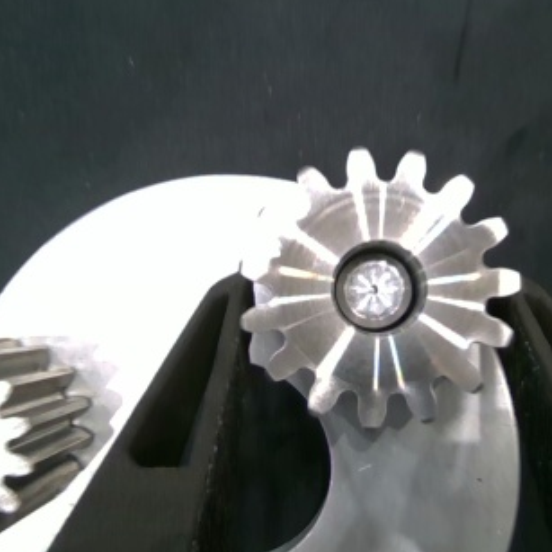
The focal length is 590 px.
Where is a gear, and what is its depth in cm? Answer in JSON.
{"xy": [378, 279], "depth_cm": 10.0}
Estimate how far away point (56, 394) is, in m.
0.132
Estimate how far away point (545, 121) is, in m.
0.139
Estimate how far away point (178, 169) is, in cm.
14.6
